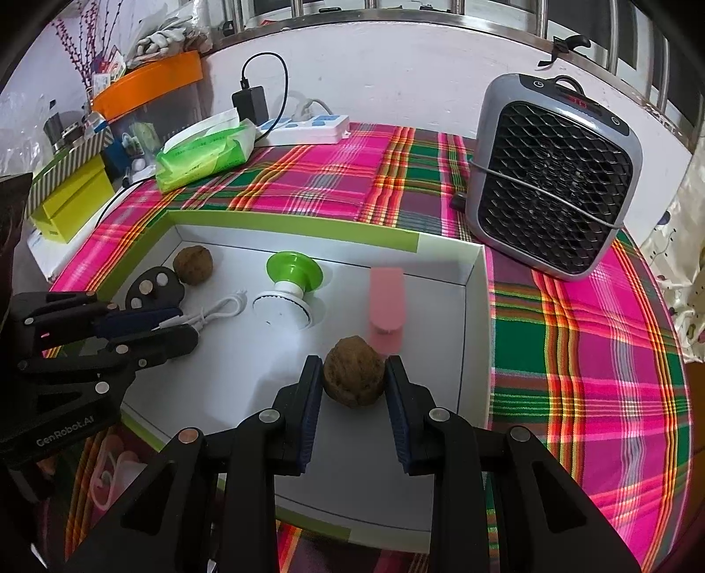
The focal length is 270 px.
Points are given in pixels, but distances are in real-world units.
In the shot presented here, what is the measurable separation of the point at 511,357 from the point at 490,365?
0.175ft

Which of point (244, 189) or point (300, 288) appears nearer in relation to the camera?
point (300, 288)

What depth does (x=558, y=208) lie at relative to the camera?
125 millimetres

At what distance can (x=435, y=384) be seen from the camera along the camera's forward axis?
12.5 cm

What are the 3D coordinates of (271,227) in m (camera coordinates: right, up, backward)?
(-0.052, 0.045, -0.169)

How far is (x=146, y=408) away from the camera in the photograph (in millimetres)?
117

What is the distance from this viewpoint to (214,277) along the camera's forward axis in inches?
6.96

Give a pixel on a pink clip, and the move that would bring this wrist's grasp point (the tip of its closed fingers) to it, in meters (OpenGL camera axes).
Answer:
(386,304), offset (0.016, 0.032, 0.001)

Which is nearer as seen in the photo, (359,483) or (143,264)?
(359,483)

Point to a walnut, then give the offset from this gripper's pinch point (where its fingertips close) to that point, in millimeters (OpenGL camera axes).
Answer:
[354,377], offset (0, 5, 27)

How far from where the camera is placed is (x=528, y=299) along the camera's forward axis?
0.154 metres

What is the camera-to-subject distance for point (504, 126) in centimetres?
11.5

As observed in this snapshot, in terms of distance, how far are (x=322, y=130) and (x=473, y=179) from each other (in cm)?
24.0

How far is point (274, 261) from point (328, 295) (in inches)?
1.53

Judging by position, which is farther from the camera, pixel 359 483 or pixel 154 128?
pixel 154 128

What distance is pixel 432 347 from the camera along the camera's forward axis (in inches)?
5.41

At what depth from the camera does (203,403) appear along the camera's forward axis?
0.401 feet

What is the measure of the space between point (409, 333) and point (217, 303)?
0.120 meters

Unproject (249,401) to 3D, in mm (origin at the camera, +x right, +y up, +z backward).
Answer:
(-51, -54, -124)

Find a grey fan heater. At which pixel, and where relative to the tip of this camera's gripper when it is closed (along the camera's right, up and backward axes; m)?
(554,184), offset (0.121, 0.102, 0.012)
